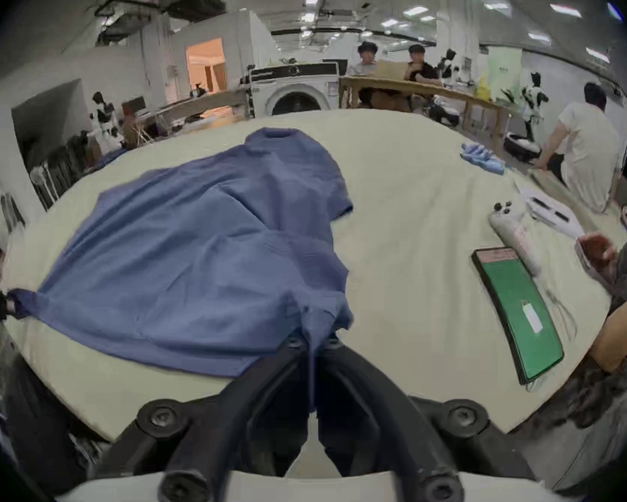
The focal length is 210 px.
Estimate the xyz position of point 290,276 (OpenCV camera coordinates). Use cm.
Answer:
(-2.1, 2.3, 19.1)

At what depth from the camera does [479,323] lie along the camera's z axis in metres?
0.15

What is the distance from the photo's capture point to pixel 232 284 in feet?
0.70

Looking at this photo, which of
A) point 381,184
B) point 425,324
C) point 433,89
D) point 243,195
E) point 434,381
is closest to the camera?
point 434,381

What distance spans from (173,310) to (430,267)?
0.878 ft

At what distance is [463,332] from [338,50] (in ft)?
26.43

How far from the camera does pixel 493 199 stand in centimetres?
29.4

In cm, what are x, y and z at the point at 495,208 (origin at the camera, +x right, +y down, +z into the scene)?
(27.2, -5.8, 23.6)

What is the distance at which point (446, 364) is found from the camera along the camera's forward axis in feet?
0.44

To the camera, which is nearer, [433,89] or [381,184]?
[381,184]

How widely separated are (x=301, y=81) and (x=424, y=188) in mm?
1273

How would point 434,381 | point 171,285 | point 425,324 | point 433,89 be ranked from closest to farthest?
point 434,381 < point 425,324 < point 171,285 < point 433,89

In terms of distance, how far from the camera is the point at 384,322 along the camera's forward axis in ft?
0.56

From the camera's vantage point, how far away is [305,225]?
23.7cm

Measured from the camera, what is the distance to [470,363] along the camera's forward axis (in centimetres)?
12.9

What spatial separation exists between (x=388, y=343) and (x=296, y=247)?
130 millimetres

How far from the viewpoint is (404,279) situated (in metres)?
0.20

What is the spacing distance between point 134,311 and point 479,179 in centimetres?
63.4

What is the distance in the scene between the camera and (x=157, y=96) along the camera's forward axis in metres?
3.54

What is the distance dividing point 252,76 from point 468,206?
1453mm

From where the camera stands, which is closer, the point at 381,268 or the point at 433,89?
the point at 381,268

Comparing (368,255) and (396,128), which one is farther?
(396,128)

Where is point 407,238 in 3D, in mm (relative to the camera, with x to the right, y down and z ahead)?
(113, -14, 238)
